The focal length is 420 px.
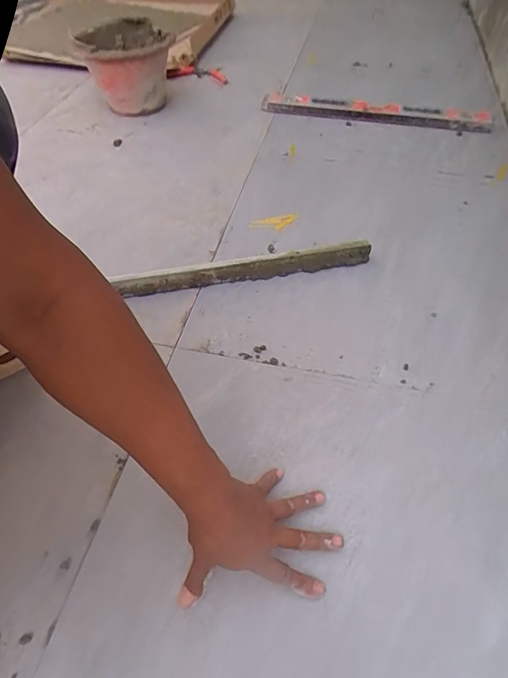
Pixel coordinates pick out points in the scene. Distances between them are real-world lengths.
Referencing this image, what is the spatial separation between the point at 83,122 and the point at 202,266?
612mm

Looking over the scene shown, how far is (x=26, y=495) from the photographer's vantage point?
496mm

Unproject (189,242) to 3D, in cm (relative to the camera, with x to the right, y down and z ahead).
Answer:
(-11.5, -17.3, 75.9)

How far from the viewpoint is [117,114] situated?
102.7cm

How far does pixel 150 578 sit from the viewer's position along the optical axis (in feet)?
1.443

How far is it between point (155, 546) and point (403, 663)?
269 mm

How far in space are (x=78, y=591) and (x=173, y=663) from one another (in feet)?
0.396

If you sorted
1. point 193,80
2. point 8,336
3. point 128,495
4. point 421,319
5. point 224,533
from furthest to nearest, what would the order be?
1. point 193,80
2. point 421,319
3. point 128,495
4. point 224,533
5. point 8,336

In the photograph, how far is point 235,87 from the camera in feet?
3.617

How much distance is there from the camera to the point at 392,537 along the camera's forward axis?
47.3cm

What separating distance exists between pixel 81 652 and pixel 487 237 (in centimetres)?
96.8

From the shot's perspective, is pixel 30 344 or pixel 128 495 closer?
pixel 30 344

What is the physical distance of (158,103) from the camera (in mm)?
1034

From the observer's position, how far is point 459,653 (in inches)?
16.13

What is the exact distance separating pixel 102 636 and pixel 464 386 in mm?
532

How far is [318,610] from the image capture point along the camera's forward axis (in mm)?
427

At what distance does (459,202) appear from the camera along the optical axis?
90.9cm

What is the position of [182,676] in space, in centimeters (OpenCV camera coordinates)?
(-6.6, 31.1, 39.2)

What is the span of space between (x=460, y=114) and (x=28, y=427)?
46.16 inches

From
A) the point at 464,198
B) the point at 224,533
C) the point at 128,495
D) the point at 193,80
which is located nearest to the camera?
the point at 224,533

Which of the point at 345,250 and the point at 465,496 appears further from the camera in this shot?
the point at 345,250

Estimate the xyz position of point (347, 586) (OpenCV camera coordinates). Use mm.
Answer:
(97, 258, 442)
